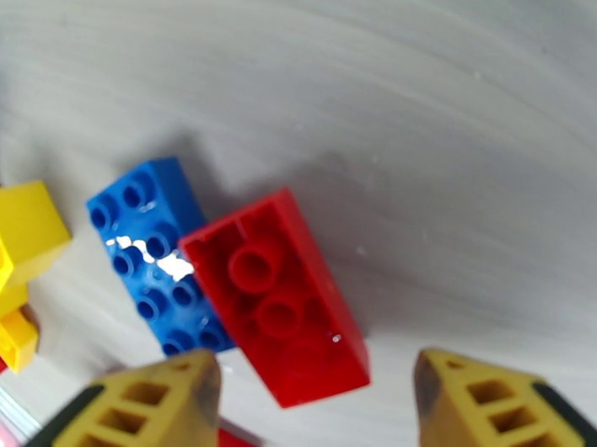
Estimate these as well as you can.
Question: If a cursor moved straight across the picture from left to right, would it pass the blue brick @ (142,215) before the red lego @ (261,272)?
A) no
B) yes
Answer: B)

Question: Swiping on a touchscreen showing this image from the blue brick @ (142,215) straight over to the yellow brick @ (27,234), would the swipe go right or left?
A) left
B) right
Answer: A)

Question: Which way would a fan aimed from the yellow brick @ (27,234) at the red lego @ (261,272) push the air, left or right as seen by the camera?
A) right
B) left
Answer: A)

